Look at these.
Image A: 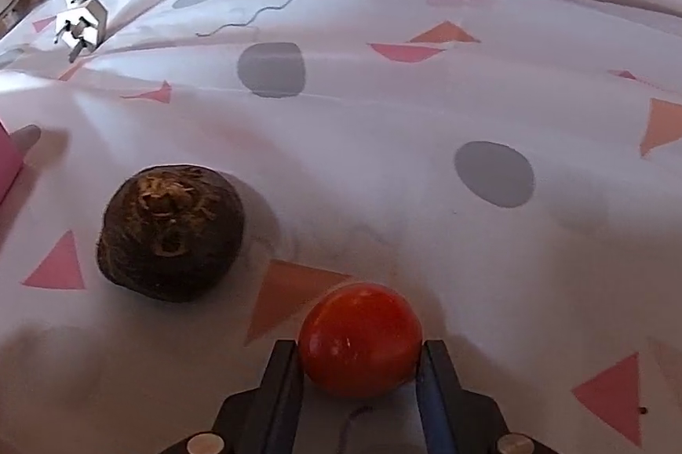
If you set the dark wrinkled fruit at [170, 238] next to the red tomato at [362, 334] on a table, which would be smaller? the red tomato
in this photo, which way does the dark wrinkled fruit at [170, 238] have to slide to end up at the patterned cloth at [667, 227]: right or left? right
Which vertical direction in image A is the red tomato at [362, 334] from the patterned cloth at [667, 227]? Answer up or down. down
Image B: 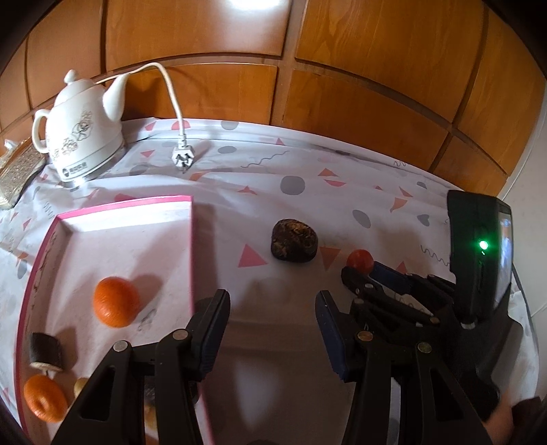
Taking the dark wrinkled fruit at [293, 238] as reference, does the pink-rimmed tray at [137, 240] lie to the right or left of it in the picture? left
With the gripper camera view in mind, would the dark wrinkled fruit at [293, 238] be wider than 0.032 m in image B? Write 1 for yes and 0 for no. 1
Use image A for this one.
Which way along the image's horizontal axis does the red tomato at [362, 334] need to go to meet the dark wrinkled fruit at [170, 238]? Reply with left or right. left
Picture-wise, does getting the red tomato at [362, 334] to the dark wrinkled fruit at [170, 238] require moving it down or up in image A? up
